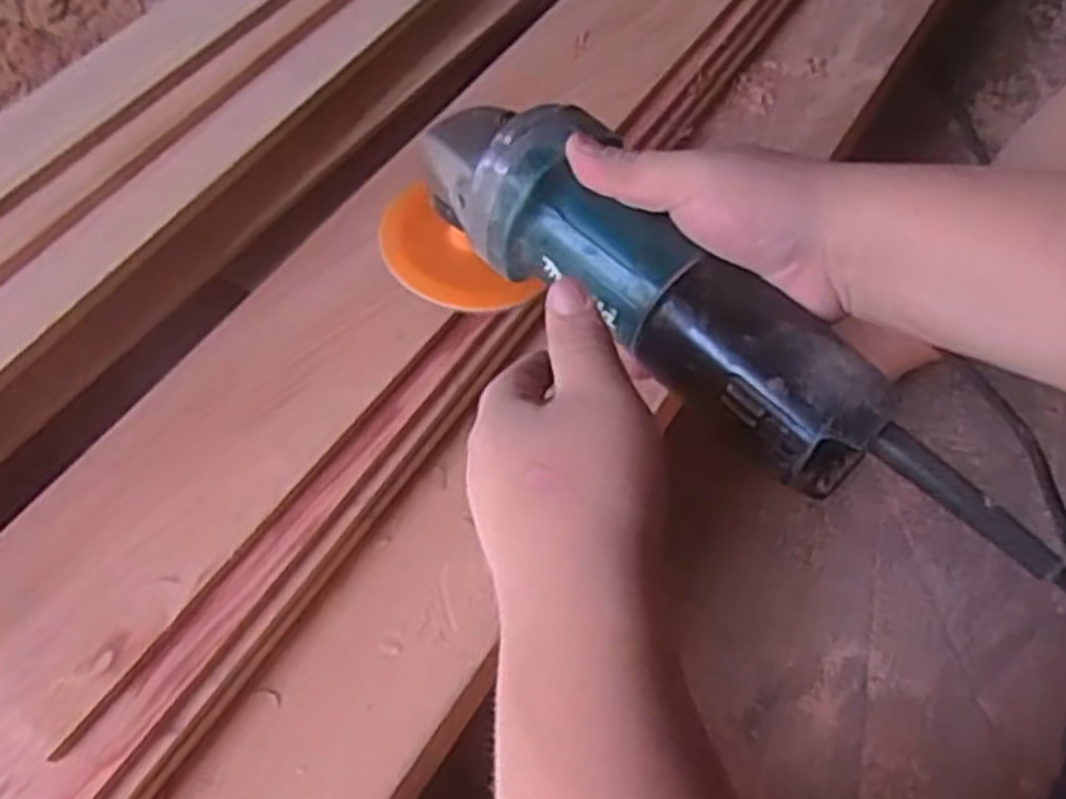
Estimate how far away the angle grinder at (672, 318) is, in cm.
42.9
